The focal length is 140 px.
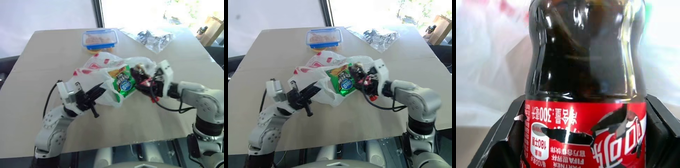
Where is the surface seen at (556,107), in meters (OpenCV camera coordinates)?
(-0.004, 0.010, 0.057)

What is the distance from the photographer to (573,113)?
56 mm

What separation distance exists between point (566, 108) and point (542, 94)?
1.2 cm

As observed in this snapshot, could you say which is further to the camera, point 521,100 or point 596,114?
point 521,100

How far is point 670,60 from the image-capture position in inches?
6.77

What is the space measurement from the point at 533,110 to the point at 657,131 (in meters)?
0.055

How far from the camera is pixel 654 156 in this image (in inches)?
2.45

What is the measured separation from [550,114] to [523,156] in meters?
0.027

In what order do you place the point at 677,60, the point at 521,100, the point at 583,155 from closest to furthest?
1. the point at 583,155
2. the point at 521,100
3. the point at 677,60

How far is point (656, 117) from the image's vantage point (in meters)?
0.065

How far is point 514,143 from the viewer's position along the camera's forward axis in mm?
62

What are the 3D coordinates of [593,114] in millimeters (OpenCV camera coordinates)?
(11, 12, 56)

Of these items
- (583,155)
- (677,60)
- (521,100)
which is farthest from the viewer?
(677,60)

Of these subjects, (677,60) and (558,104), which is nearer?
(558,104)

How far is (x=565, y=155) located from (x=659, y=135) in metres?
0.042

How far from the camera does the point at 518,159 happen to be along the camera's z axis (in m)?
0.066

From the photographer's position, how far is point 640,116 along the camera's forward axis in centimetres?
6.1

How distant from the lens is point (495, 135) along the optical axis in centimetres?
6.0

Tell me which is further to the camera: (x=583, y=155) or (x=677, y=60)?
(x=677, y=60)

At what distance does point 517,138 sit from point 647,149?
62 millimetres

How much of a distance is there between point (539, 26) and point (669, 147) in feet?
0.260

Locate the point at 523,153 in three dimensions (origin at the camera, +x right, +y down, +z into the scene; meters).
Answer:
(-0.020, 0.033, 0.065)

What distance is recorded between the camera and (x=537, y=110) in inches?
2.35
